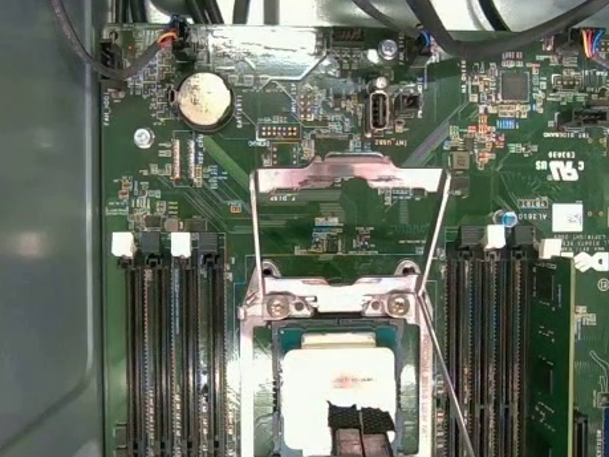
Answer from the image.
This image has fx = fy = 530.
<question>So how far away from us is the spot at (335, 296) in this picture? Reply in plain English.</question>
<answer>The spot at (335, 296) lies at roughly 8.0 inches from the camera.</answer>
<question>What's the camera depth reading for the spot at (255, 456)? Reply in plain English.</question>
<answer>The spot at (255, 456) appears at a camera distance of 8.2 inches.</answer>
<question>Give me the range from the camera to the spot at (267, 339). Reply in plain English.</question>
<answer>Relative to the camera, the spot at (267, 339) sits at a depth of 8.2 inches.</answer>
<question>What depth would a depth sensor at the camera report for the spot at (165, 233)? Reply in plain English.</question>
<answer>The distance from the camera to the spot at (165, 233) comes out to 7.7 inches.</answer>
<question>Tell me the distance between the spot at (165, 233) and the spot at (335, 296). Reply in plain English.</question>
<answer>The 3D distance between the spot at (165, 233) and the spot at (335, 296) comes to 2.7 inches.</answer>
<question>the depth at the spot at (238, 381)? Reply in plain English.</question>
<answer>The camera depth at the spot at (238, 381) is 8.2 inches.</answer>
